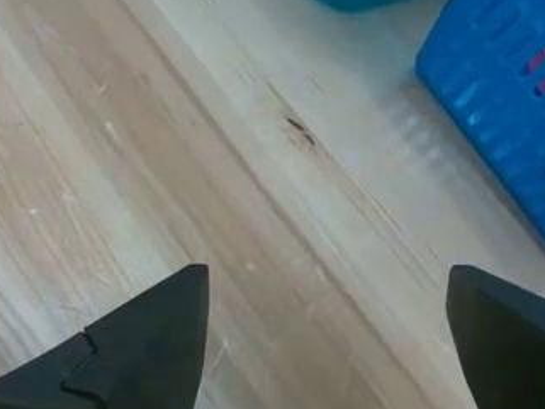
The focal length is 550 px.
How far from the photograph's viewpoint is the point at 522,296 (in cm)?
8.9

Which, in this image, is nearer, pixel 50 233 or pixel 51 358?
pixel 51 358

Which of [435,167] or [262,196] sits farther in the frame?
[435,167]

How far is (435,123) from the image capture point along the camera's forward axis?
0.191m

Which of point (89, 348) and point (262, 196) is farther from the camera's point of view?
point (262, 196)

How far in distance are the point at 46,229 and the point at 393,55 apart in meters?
0.139

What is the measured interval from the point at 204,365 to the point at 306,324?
2.7cm

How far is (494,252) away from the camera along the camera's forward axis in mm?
172

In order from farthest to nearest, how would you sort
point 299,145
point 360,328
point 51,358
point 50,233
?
point 299,145
point 360,328
point 50,233
point 51,358

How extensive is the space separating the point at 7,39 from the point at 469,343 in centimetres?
12.1

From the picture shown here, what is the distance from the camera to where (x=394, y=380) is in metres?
0.132

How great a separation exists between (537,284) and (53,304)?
0.467 feet

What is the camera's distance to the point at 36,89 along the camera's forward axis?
128 millimetres

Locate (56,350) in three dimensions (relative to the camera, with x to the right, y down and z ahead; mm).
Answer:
(-27, 18, 70)

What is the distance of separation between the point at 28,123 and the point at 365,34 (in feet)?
0.411

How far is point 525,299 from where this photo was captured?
0.288 ft

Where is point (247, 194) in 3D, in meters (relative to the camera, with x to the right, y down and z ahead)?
(-0.006, -0.003, 0.140)

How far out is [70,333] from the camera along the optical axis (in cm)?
10.5

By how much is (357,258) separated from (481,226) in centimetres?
5.3

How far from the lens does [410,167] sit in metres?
0.174

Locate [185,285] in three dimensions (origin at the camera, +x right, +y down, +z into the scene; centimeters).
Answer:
(-1.4, 1.4, 9.4)

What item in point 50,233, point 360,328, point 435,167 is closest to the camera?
point 50,233

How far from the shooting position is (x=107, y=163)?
126 mm
